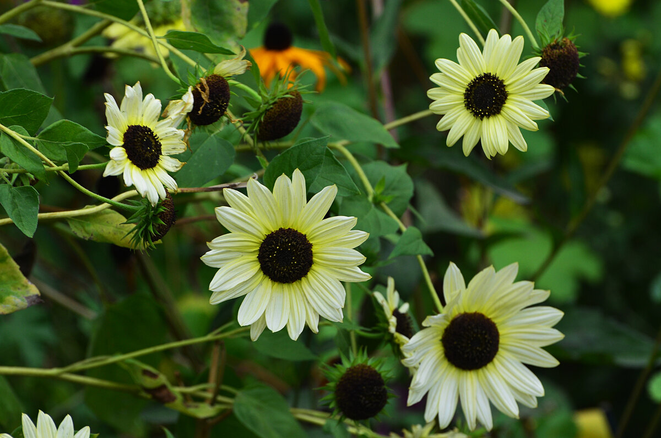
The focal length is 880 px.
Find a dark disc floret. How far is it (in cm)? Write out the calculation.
Pixel: (361, 392)
Endpoints: (355, 419), (367, 365)
Size in pixels = √((367 - 355)² + (419 - 365)²) = 55 px
Actual size ≈ 2.6 cm
Depth = focal length · actual size / size in pixels = 880 · 2.6 / 55 = 41.6 cm
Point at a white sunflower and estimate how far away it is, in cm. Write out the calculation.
Pixel: (283, 256)
Endpoints: (252, 179), (315, 331)
Size in pixels = √((315 - 252)² + (331 - 179)²) = 165 px
Actual size ≈ 7.3 cm
Depth = focal length · actual size / size in pixels = 880 · 7.3 / 165 = 38.9 cm
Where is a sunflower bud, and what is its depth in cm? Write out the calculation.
Pixel: (561, 63)
Endpoints: (558, 88), (563, 38)
Size in pixels = √((563 - 558)² + (88 - 38)²) = 50 px
Actual size ≈ 2.4 cm
Depth = focal length · actual size / size in pixels = 880 · 2.4 / 50 = 42.2 cm
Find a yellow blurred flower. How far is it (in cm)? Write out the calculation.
Pixel: (292, 57)
Endpoints: (250, 49), (347, 70)
Size in pixels = √((347 - 250)² + (70 - 49)²) = 99 px
Actual size ≈ 7.4 cm
Depth = focal length · actual size / size in pixels = 880 · 7.4 / 99 = 65.8 cm
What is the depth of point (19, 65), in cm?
46.3
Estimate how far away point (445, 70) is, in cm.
40.6
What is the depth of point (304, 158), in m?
0.392
